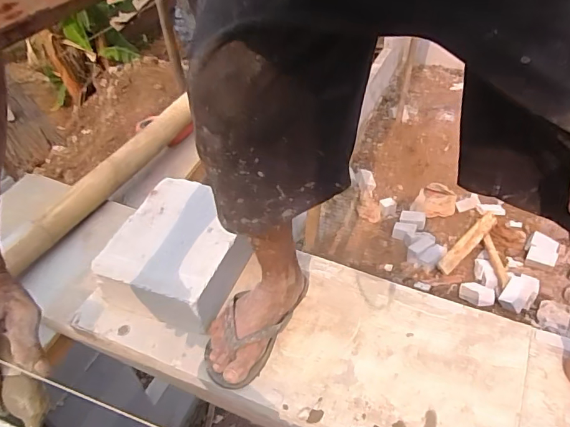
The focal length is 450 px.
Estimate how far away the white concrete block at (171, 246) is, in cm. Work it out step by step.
Endpoints: (210, 188), (139, 301)
Physical span ~ 24.1 cm
Apparent span = sqrt((210 - 139)**2 + (301 - 188)**2) = 133 px
Distance from the camera = focal length * physical span / apparent span = 450 * 24.1 / 133 = 81.5 cm
